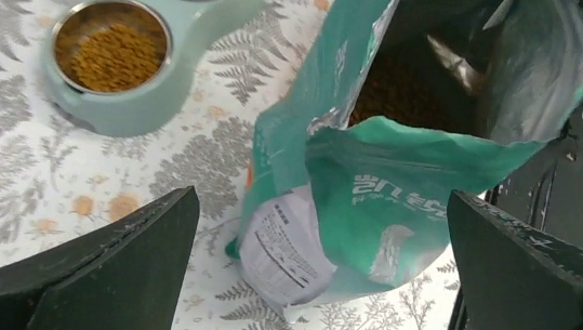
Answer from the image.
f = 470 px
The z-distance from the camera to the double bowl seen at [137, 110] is 49 cm.
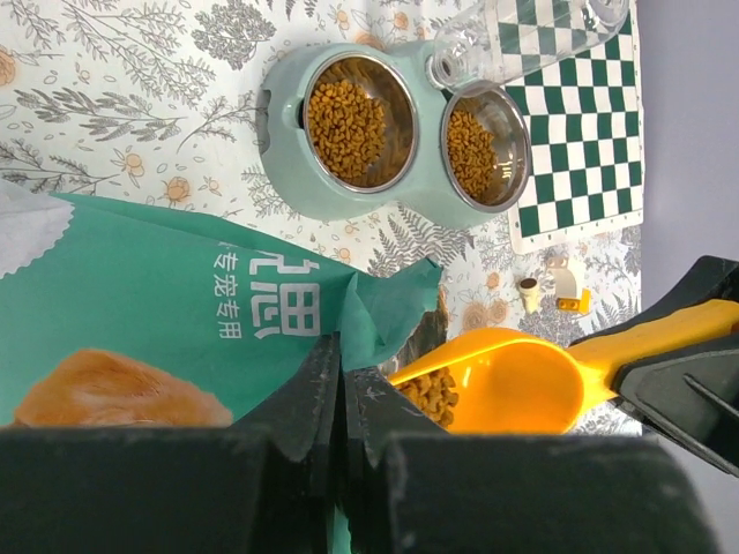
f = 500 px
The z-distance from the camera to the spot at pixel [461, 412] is 23 cm.
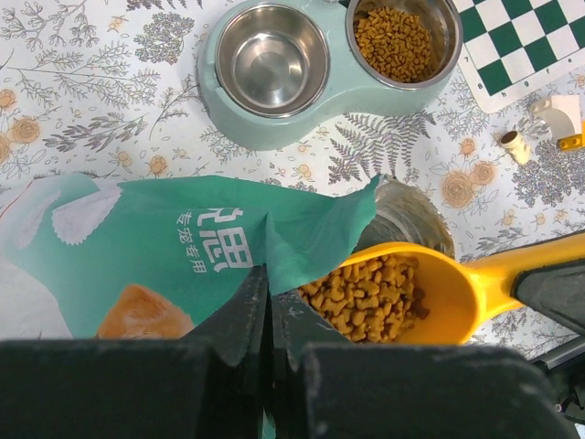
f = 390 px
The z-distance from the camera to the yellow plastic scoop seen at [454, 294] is 18 cm.
